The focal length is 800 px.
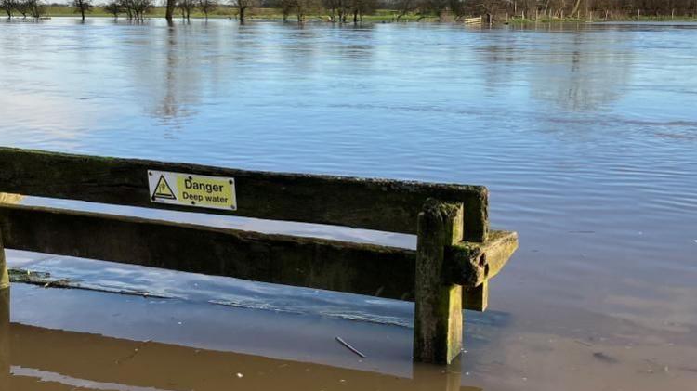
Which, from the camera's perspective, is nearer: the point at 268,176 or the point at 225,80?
the point at 268,176

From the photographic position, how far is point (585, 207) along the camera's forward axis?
7.41 meters

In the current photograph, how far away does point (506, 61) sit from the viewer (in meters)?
25.2

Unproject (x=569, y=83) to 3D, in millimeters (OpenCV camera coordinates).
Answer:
(5105, -2604, 18570)

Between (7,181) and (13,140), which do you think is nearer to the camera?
(7,181)

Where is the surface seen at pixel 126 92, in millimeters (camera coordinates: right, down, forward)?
(-4617, -2148, 16514)

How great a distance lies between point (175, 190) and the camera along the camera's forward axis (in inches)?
175

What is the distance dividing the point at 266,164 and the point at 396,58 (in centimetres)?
1836

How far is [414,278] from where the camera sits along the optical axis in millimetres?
4148

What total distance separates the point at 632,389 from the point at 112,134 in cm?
894

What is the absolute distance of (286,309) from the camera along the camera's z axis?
4.96 metres

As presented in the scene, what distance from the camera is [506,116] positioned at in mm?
13484

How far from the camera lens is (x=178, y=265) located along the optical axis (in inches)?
181

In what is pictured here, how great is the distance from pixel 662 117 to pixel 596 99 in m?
2.43

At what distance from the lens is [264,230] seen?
6607 millimetres

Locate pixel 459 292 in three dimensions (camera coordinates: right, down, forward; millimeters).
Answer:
(566, 493, 4103)

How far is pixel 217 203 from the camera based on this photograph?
4370mm

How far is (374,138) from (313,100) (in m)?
4.43

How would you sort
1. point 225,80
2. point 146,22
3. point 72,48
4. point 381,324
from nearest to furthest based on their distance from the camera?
point 381,324
point 225,80
point 72,48
point 146,22

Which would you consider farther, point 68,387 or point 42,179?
point 42,179

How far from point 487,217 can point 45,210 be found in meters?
2.73

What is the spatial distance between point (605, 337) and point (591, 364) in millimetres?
403

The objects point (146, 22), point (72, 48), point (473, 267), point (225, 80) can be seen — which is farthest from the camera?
point (146, 22)
